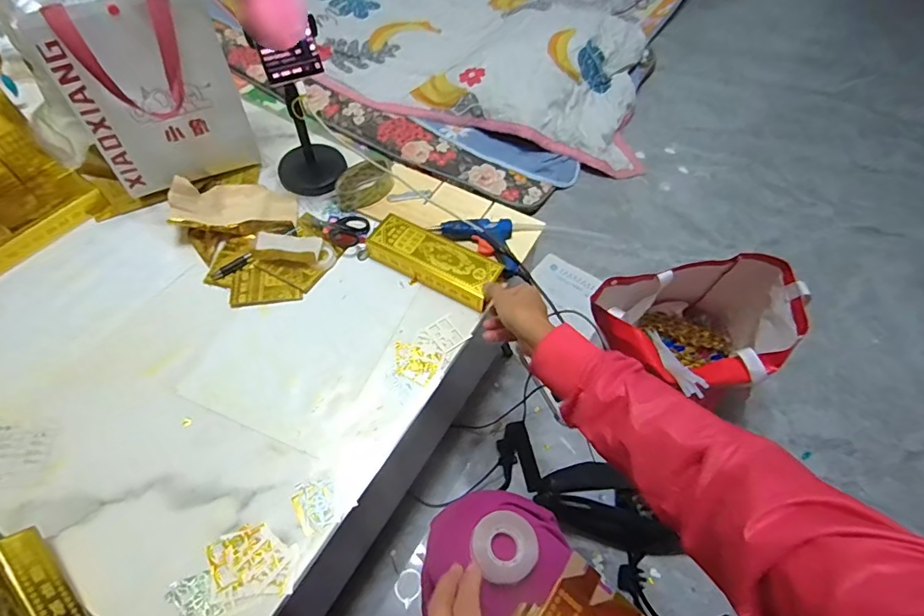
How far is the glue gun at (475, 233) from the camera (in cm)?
74.6
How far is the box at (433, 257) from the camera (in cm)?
70.7
